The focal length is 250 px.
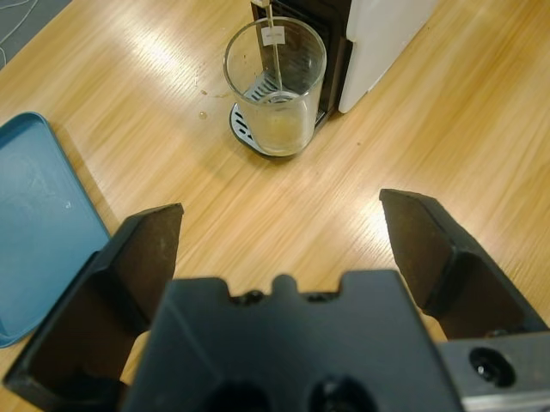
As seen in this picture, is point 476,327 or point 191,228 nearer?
point 476,327

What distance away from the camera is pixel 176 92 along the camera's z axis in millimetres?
303

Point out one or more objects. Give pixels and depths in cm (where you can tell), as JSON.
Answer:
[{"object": "blue tray", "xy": [34, 223], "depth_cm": 28.0}, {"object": "white coffee machine", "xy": [378, 35], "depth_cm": 20.1}, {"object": "clear glass", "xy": [275, 86]}]

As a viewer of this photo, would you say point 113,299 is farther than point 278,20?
No

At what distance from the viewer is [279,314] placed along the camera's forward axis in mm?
52

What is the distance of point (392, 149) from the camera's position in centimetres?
27.3

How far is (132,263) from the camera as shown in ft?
0.27

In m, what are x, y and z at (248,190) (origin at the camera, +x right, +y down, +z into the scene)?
(-0.034, -0.034, 0.274)

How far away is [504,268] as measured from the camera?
24.3 centimetres

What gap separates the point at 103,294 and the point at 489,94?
0.39 metres

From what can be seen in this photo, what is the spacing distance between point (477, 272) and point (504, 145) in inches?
11.08

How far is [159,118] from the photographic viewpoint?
0.30 meters

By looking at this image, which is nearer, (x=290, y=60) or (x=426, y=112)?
(x=290, y=60)

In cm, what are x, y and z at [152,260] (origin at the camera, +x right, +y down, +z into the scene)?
(-4.7, 1.4, 9.3)

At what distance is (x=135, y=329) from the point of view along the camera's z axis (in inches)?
3.36

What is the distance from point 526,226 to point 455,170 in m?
0.09

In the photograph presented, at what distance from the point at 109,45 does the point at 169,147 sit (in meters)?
0.17

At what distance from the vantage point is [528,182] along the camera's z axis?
0.844ft
